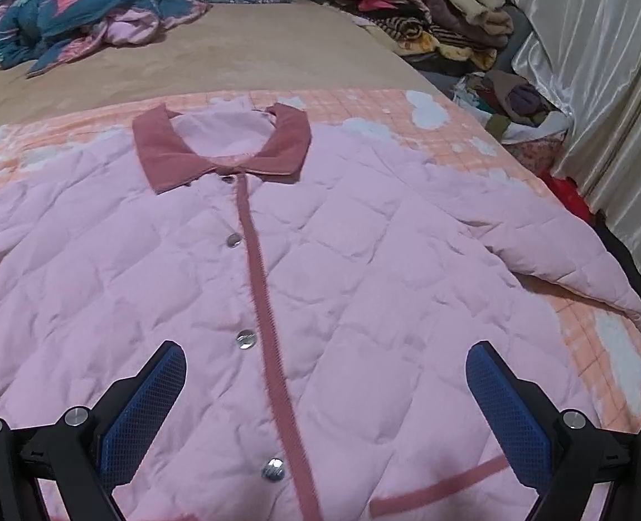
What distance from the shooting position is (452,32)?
1.287m

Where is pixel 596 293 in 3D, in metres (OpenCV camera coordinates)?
(0.350, 0.044, 0.331)

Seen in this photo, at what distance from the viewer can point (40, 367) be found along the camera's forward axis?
0.610 feet

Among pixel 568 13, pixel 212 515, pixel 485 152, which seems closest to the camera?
pixel 212 515

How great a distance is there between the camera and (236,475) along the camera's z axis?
0.175 m

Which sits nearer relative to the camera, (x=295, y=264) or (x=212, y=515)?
(x=212, y=515)

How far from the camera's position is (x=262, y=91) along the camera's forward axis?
0.579 meters

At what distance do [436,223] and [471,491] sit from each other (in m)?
0.260

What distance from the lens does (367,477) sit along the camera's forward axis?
185mm

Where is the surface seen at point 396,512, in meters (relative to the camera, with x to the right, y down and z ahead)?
(0.047, 0.160, 0.171)

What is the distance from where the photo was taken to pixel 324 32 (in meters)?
0.961

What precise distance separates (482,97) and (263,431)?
154.0cm

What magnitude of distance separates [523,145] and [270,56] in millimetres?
1083

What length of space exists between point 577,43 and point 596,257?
151.6cm

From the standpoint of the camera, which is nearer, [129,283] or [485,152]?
[129,283]

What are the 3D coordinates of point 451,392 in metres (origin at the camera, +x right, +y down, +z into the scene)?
(0.098, 0.099, 0.230)

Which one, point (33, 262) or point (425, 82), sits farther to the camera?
point (425, 82)

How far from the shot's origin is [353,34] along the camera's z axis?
0.996 m

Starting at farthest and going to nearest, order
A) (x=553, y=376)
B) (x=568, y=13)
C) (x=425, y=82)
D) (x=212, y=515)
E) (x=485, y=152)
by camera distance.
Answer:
1. (x=568, y=13)
2. (x=425, y=82)
3. (x=485, y=152)
4. (x=553, y=376)
5. (x=212, y=515)

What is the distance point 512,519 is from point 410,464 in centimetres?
9.8

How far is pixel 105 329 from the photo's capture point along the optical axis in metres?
0.223

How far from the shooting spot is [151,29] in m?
0.733

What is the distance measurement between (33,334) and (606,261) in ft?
2.170
